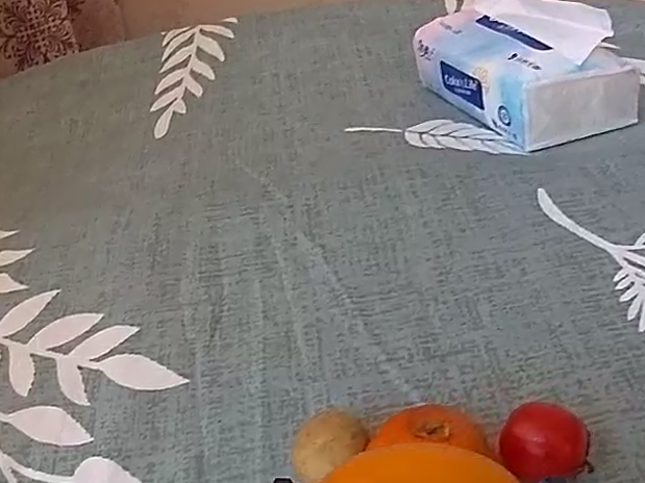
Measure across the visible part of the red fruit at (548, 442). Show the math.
Actual size ≈ 2.8 cm
Opposite edges: (498, 442), (589, 442)
Size in pixels = 589 - 498 = 91 px
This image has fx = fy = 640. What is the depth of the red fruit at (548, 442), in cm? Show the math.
Depth = focal length · actual size / size in pixels = 640 · 2.8 / 91 = 19.7 cm
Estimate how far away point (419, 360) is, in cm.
24.2
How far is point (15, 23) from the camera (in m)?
0.62
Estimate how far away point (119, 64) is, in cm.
45.9
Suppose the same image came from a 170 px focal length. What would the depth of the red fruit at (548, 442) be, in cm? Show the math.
Depth = focal length · actual size / size in pixels = 170 · 2.8 / 91 = 5.2 cm
